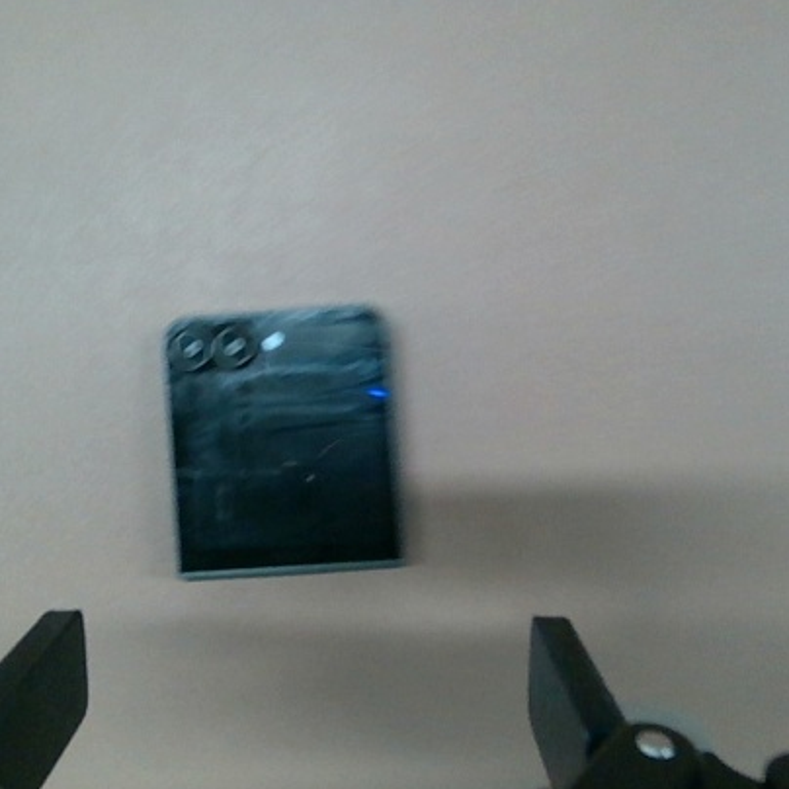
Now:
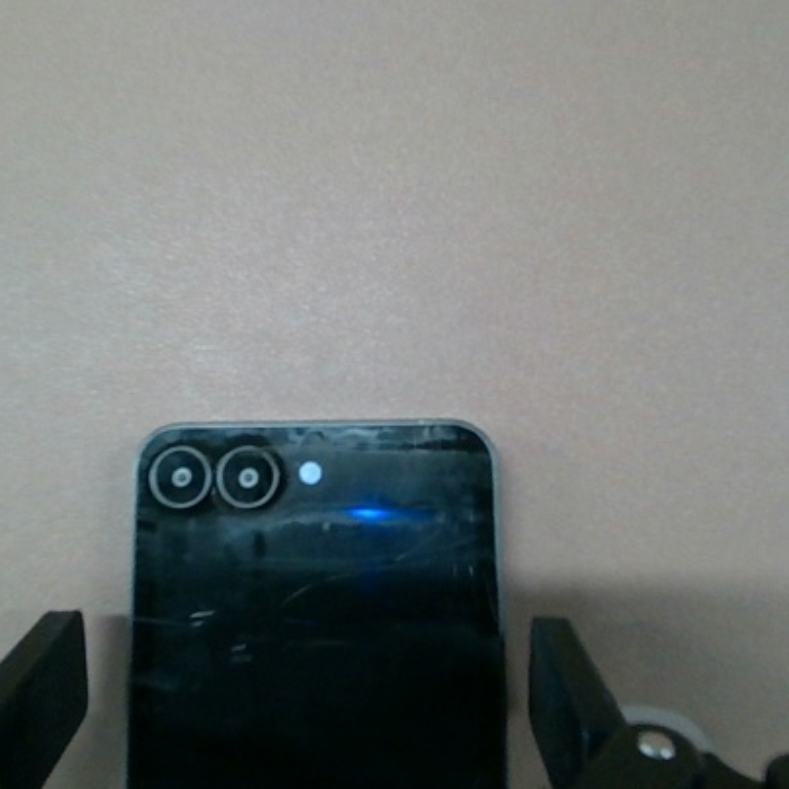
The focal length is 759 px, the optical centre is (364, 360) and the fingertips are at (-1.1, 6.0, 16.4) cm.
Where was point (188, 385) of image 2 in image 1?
[191, 290]
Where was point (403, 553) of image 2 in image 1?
[335, 389]
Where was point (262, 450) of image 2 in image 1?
[241, 329]
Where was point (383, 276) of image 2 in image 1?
[318, 207]
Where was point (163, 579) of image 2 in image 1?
[186, 415]
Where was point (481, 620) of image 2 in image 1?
[382, 454]
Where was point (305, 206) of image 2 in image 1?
[263, 151]
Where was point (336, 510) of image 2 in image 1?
[291, 362]
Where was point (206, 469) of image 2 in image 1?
[207, 343]
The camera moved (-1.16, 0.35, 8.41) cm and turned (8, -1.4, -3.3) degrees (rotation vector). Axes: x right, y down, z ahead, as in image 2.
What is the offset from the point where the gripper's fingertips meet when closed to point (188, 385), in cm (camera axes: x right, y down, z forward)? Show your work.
In image 1: (191, 290)
Lens distortion: small
Corrected for the turn = (191, 290) rotated by (-8, 1.4, 3.3) degrees = (212, 387)
Shift in x = 212 - 188 = 24 px
Pixels from centre = 212 - 364 = -152 px
Depth = (focal length * move right - pixels from centre * move ahead) / shift = (759 * (-1.16) - (-152) * 8.41) / 24 = (-880.44 - (-1278.32)) / 24 = 397.88 / 24 = 16.6 cm
Right of the camera = (x - centre x) * depth / focal length = (188 - 364) * 16.6 / 759 = -3.8 cm
Down from the camera = (y - centre y) * depth / focal length = (385 - 360) * 16.6 / 759 = 0.5 cm
Offset = (right, down, depth) - fingertips = (-3.8, 0.5, 16.6) - (-1.1, 6.0, 16.4) = (-2.7, -5.5, 0.2) cm
Is that point where the fingertips would close? no
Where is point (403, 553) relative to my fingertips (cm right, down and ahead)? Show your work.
In image 1: (335, 389)
Lens distortion: small
Corrected for the turn = (335, 389) rotated by (-8, 1.4, 3.3) degrees = (349, 495)
Shift in y = 495 - 553 = -58 px
Pixels from centre = 495 - 360 = 135 px
Depth = (focal length * move down - pixels from centre * move ahead) / shift = (759 * 0.35 - 135 * 8.41) / (-58) = (265.65 - 1135.35) / (-58) = -869.7 / (-58) = 15.0 cm
Right of the camera = (x - centre x) * depth / focal length = (403 - 364) * 15.0 / 759 = 0.8 cm
Down from the camera = (y - centre y) * depth / focal length = (553 - 360) * 15.0 / 759 = 3.8 cm
Offset = (right, down, depth) - fingertips = (0.8, 3.8, 15.0) - (-1.1, 6.0, 16.4) = (1.9, -2.2, -1.4) cm
Is that point where the fingertips would close? no
